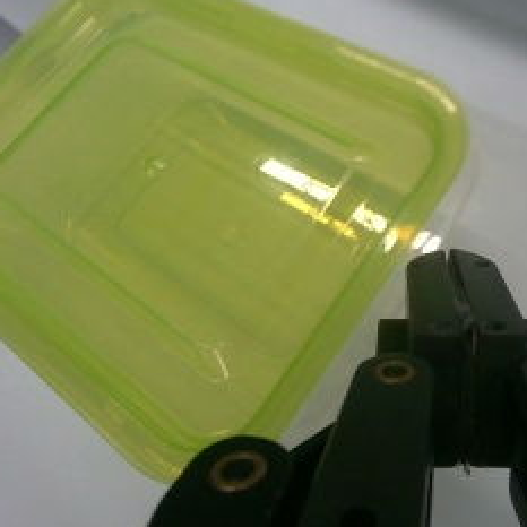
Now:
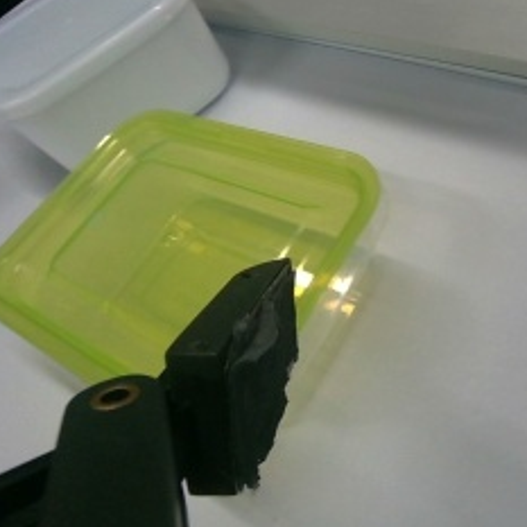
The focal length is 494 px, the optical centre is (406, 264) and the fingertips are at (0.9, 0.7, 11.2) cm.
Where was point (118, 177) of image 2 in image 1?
[86, 56]
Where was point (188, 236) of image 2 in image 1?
[178, 148]
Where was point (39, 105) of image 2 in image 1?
out of view
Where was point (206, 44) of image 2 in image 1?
out of view
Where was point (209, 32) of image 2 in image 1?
out of view
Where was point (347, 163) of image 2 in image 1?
[421, 94]
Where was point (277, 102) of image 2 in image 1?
out of view
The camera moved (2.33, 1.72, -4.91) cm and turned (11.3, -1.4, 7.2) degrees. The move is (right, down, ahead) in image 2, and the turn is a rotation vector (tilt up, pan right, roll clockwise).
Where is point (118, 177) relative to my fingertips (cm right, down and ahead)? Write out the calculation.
Match in image 1: (86, 56)
Lens distortion: small
With the camera's turn undone = (86, 56) rotated by (-11.3, 1.4, -7.2) degrees = (103, 202)
Disparity in y = 202 - 177 = 25 px
Pixels from centre = 202 - 264 = -62 px
Depth = (focal length * move down - pixels from centre * move ahead) / disparity = (494 * 1.72 - (-62) * (-4.91)) / 25 = (849.68 - 304.42) / 25 = 545.26 / 25 = 21.8 cm
Right of the camera = (x - centre x) * depth / focal length = (118 - 406) * 21.8 / 494 = -12.7 cm
Down from the camera = (y - centre y) * depth / focal length = (177 - 264) * 21.8 / 494 = -3.8 cm
Offset = (right, down, depth) - fingertips = (-12.7, -3.8, 21.8) - (0.9, 0.7, 11.2) = (-13.6, -4.5, 10.6) cm
Between the fingers? no
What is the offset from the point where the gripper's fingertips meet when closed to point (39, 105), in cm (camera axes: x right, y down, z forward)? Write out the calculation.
Match in image 1: out of view, so can't triangulate
Depth by eye ≈ 23.8 cm
Right of the camera ≈ -17.9 cm
Down from the camera ≈ -7.8 cm
Offset = (right, down, depth) - fingertips = (-17.9, -7.8, 23.8) - (0.9, 0.7, 11.2) = (-18.8, -8.5, 12.6) cm
Between the fingers? no
